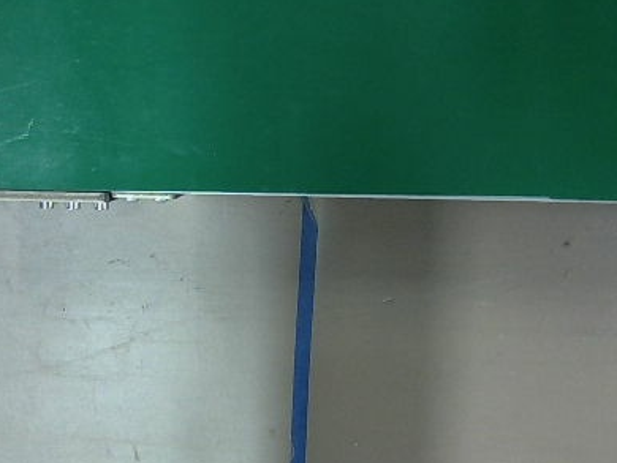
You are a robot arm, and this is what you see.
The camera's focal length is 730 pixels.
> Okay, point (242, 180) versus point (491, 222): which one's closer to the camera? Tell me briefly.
It looks like point (242, 180) is nearer.
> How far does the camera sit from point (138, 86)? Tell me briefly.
Roughly 14.4 inches from the viewpoint.
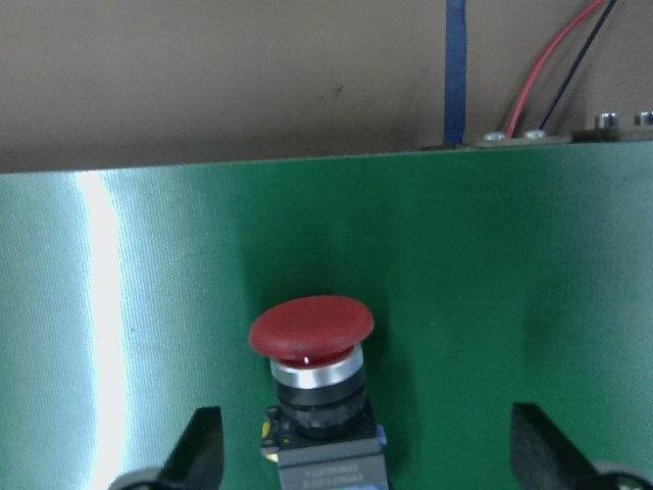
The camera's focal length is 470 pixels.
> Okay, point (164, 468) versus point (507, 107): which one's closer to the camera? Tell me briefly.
It looks like point (164, 468) is nearer.
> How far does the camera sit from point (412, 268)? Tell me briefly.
Roughly 6.6 inches from the viewpoint.
